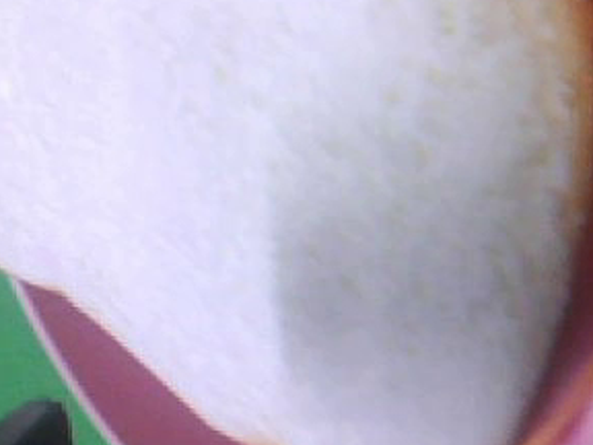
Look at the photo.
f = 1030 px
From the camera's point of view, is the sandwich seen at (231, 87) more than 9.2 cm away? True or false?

true

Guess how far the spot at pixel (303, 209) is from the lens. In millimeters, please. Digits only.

136

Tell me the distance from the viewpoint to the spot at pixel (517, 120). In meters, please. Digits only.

0.110

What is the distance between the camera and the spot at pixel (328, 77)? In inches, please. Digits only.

5.0

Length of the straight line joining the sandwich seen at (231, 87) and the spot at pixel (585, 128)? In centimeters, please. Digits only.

5.1

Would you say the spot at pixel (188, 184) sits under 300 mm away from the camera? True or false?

true

